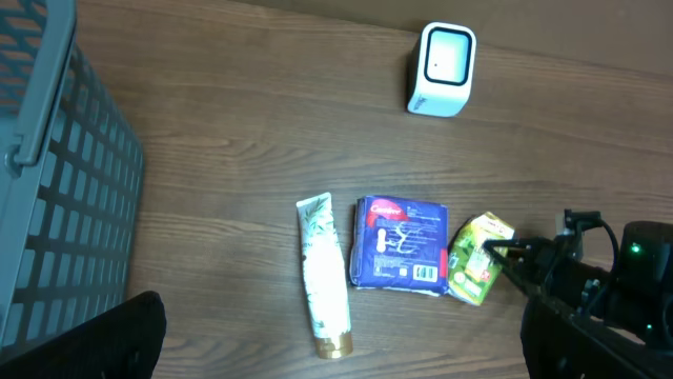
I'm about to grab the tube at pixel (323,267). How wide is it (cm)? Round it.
About 5 cm

